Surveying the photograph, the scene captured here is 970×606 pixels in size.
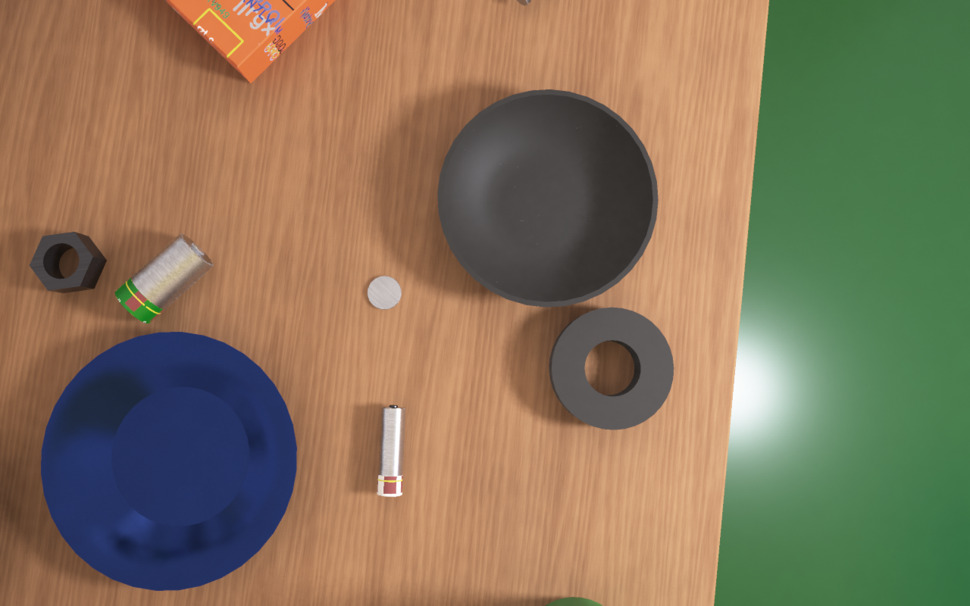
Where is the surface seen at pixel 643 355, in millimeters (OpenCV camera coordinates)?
(90, 30, 446)

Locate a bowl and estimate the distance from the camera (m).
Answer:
(547, 198), 0.468 m

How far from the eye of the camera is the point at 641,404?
444 mm

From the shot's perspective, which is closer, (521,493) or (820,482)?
(521,493)

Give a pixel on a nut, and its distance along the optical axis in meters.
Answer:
[53, 254], 0.460 meters

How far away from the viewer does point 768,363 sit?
1087 mm

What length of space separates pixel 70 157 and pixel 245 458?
0.211 m

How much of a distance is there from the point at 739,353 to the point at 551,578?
2.340ft

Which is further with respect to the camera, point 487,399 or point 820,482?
point 820,482

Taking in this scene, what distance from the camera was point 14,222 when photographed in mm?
470

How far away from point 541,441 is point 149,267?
246mm

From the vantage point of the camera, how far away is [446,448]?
46.0cm

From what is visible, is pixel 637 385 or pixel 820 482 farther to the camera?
pixel 820 482

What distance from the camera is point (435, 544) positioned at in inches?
17.96

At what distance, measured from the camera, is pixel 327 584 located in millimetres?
454

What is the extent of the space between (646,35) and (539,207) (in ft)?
0.412

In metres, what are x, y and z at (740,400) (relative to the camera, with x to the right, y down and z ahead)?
(0.353, 0.135, 1.084)

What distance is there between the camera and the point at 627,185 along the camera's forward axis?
45.8 cm

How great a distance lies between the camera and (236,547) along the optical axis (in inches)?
17.32
